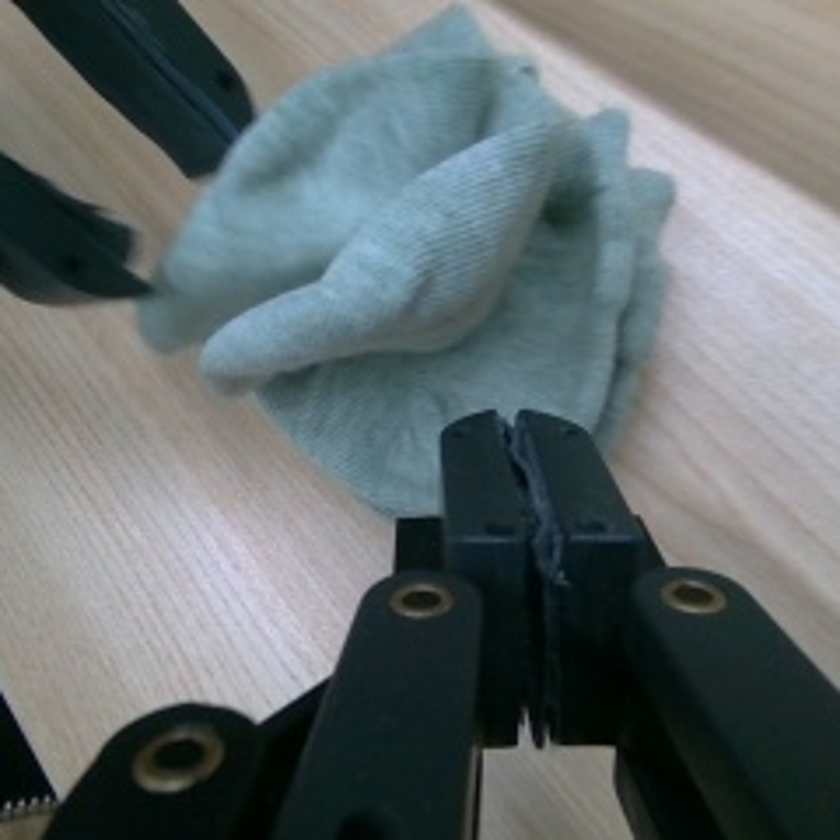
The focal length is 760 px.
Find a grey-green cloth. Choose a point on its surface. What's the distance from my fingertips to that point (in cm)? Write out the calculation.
Where the fingertips would meet: pixel (503, 463), depth ≈ 11.2 cm
Grey-green cloth: pixel (411, 278), depth ≈ 9.8 cm
Ahead = object depth - fingertip depth = 9.8 - 11.2 = -1.4 cm
Right of the fingertips ≈ -1.3 cm
Down from the fingertips ≈ -2.5 cm
Distance = sqrt(ahead^2 + right^2 + down^2) = sqrt((-1.4)^2 + (-1.3)^2 + (-2.5)^2) = 3.1 cm
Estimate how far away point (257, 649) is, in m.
0.139
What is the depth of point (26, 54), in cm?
20.9
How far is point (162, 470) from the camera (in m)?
0.156
